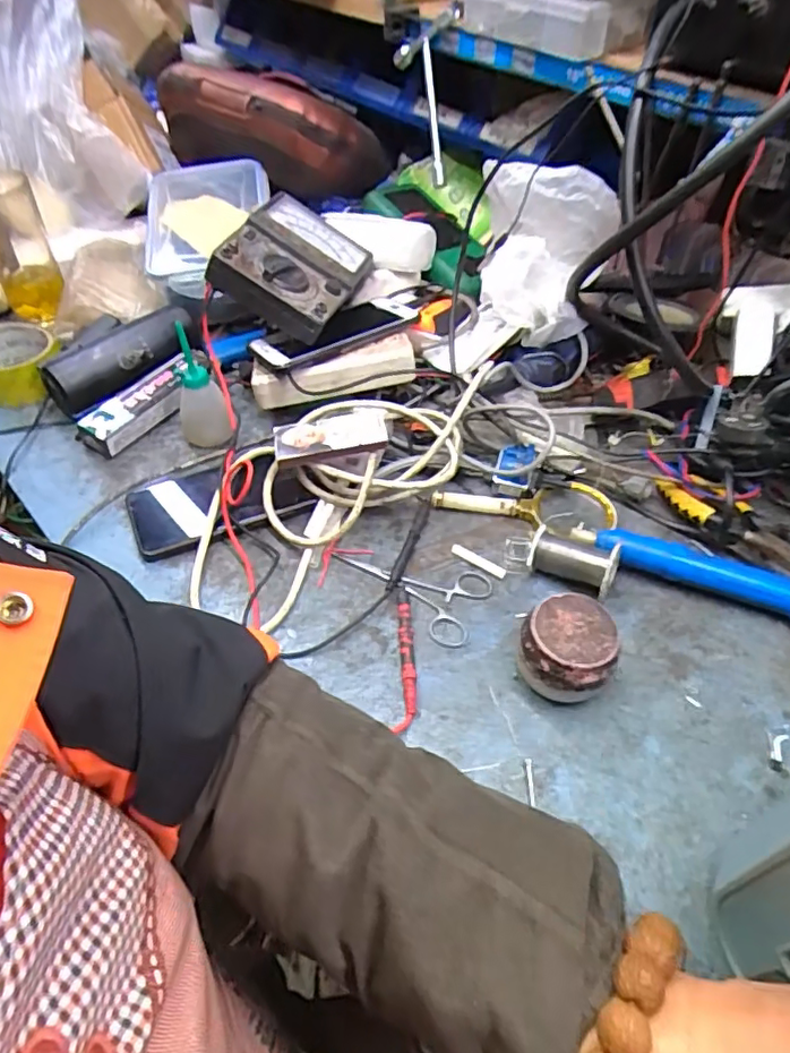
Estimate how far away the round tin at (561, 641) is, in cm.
42.9
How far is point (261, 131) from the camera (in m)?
0.73
